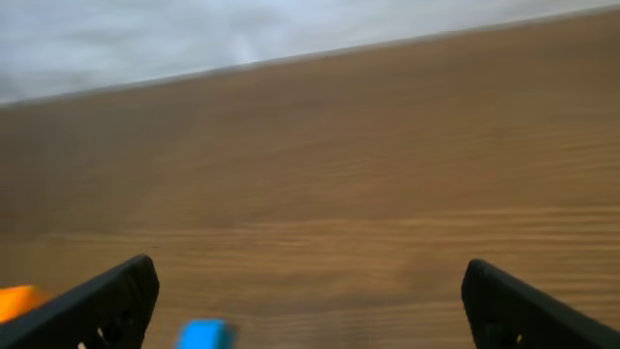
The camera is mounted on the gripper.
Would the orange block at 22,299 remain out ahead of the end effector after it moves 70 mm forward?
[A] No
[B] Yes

B

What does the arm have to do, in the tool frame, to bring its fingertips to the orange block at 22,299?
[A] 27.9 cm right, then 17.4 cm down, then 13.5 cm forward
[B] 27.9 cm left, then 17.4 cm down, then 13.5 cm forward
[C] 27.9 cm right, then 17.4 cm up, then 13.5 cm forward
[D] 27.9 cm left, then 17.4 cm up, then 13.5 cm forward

B

